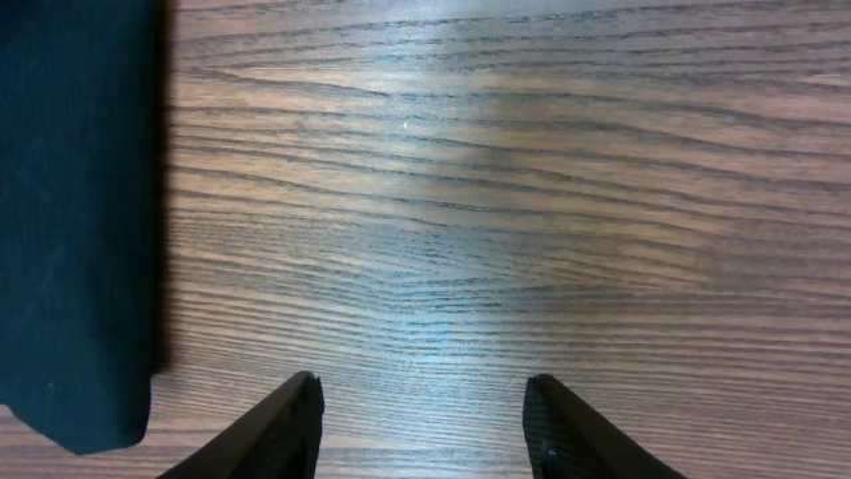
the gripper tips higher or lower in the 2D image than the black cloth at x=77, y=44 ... lower
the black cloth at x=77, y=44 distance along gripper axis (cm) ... 7.3
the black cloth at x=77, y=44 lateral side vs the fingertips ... left
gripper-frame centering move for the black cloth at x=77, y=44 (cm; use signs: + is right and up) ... (-10.7, 7.1)
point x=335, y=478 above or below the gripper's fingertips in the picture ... below
